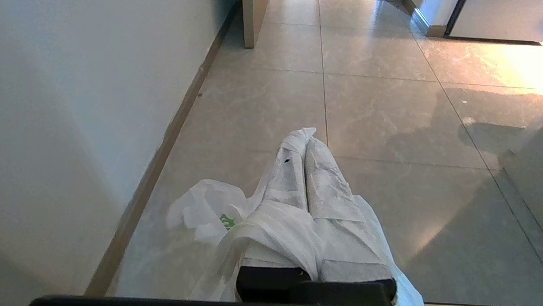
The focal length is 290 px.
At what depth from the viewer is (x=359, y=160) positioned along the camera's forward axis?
3.578 feet

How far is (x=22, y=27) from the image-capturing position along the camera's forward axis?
0.48m

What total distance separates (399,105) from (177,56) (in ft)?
3.28

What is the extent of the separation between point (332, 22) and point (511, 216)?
1588 millimetres

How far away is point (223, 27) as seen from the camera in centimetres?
176.2

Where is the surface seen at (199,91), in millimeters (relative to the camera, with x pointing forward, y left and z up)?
(1374, 345, 293)

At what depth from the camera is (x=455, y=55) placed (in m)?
1.71

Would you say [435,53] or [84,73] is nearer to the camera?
[84,73]

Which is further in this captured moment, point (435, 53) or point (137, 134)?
point (435, 53)

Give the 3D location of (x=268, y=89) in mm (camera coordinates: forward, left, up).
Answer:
(1398, 14, 305)

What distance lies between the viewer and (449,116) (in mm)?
1295

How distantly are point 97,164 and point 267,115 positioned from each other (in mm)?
717

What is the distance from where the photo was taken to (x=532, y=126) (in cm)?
125.7

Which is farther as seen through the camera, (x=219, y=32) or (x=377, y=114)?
(x=219, y=32)

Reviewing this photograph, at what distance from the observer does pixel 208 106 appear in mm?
1295

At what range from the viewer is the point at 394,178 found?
1.03 meters

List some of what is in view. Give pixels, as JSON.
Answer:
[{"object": "trash bag", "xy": [220, 217]}]

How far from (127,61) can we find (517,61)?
2078 mm
